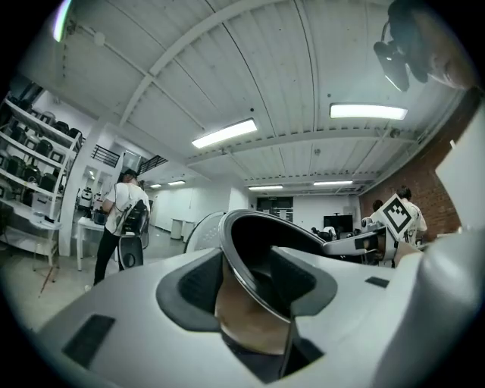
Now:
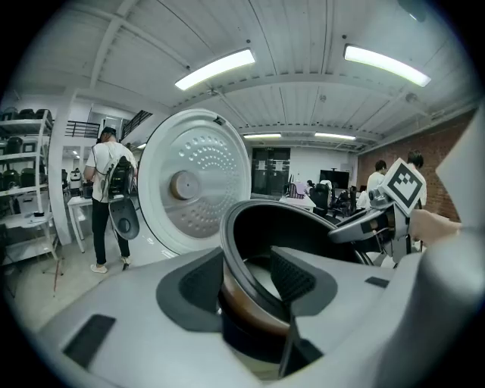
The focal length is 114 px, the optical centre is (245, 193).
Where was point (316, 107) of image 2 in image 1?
[312, 160]
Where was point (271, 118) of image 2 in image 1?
[273, 172]
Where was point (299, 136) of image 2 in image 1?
[300, 186]
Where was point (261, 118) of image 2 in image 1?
[264, 173]
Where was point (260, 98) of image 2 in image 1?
[262, 156]
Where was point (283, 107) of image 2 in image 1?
[283, 162]
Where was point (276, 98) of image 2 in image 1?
[276, 155]
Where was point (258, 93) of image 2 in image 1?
[261, 152]
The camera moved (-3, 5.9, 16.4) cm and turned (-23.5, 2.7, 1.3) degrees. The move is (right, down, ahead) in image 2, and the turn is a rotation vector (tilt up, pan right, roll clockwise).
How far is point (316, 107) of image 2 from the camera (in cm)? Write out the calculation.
Same point in image 1: (312, 160)
Lens distortion: too large to triangulate
Depth ≈ 202.6 cm
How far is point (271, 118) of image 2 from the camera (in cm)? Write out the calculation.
Same point in image 1: (273, 172)
Lens distortion: too large to triangulate
Depth ≈ 288.4 cm
